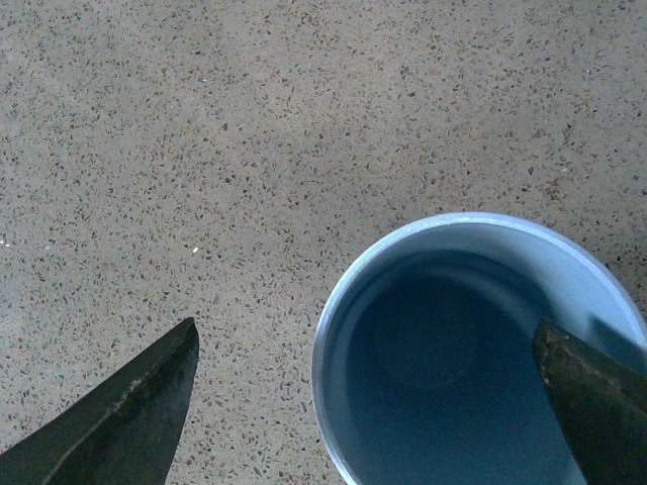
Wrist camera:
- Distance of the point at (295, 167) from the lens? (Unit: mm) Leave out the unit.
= 217
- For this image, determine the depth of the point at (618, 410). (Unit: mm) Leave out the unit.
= 74
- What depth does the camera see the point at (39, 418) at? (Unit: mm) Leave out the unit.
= 212
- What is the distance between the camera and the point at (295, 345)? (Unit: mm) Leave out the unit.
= 202
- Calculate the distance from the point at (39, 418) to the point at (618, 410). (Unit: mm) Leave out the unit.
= 255
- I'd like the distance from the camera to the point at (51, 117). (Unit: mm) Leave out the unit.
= 244
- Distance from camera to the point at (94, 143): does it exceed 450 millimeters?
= No
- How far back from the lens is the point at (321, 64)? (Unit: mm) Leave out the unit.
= 226
